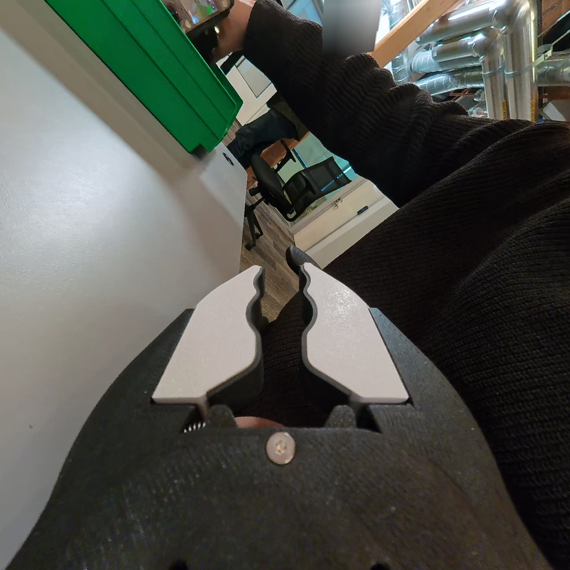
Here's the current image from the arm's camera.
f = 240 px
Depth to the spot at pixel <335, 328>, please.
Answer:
84mm
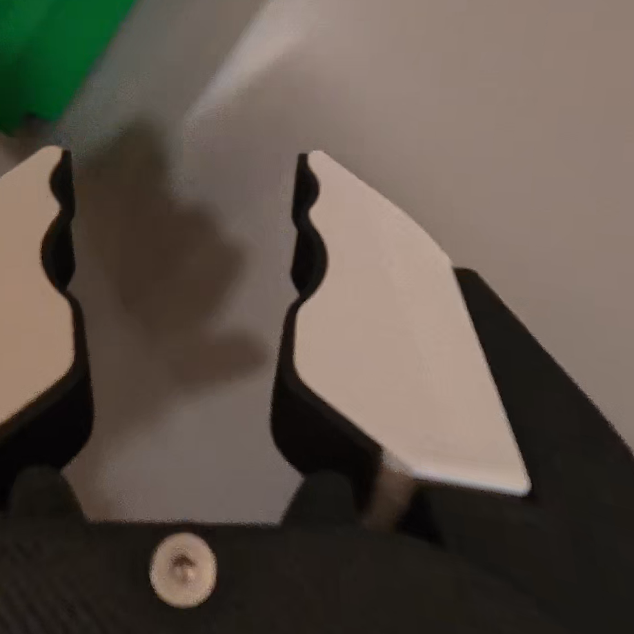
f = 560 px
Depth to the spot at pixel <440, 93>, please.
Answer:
238mm
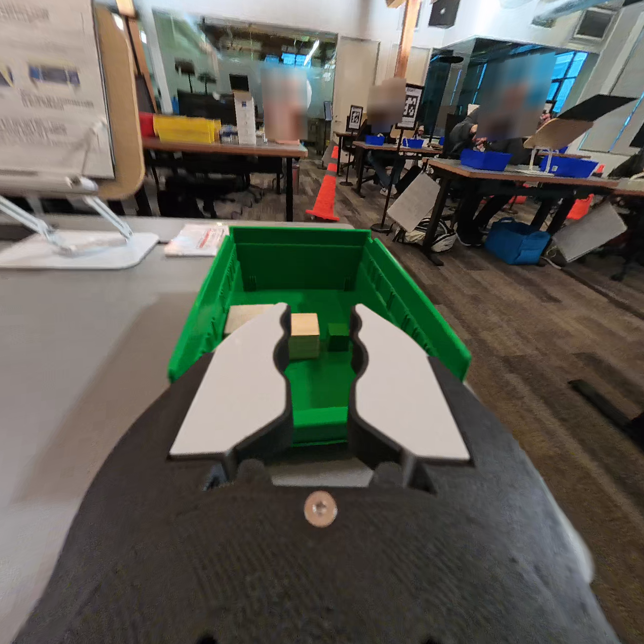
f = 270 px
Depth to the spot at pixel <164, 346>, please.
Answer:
328mm
